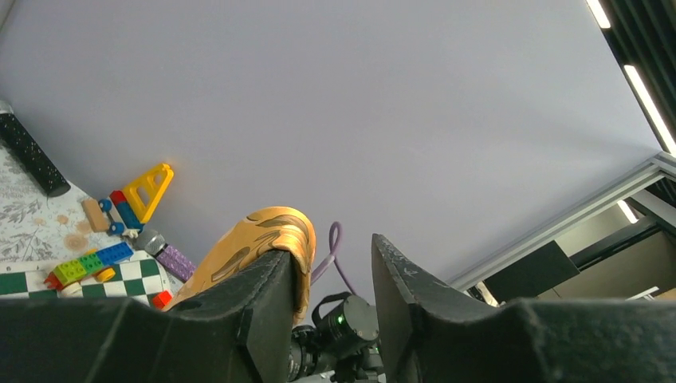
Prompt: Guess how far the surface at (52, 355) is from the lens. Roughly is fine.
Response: 3 cm.

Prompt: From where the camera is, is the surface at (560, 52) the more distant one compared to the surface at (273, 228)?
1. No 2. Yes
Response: 2. Yes

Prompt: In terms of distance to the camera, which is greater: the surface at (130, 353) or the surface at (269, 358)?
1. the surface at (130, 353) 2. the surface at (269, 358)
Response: 2. the surface at (269, 358)

